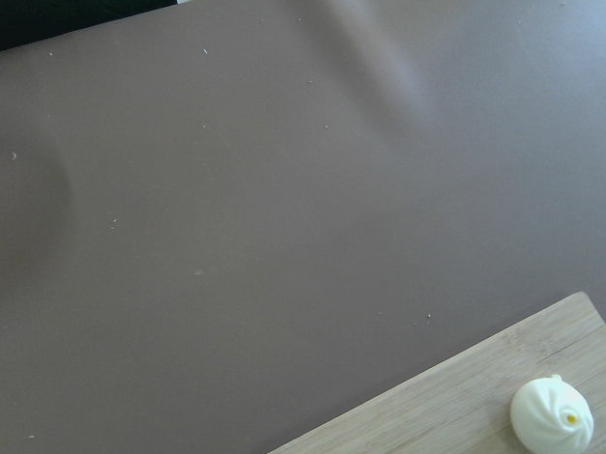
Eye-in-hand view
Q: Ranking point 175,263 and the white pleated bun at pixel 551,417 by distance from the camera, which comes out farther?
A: point 175,263
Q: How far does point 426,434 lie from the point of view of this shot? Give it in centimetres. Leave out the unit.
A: 35.2
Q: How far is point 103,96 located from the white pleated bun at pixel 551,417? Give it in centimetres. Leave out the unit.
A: 49.6
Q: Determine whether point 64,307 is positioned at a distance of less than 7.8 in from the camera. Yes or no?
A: No.
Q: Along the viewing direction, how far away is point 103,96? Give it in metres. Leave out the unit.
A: 0.461
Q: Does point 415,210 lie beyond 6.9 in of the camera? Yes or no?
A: Yes.
